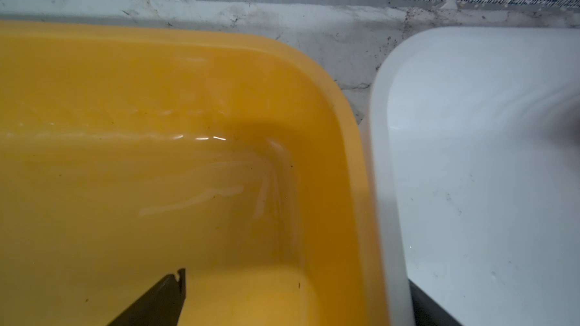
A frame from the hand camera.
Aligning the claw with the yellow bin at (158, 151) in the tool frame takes 8.3 centimeters to the left and 2.8 centimeters up.
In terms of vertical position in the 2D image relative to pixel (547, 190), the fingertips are further down.
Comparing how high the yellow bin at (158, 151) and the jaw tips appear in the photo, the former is higher.
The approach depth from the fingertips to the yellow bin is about 7.2 centimeters.
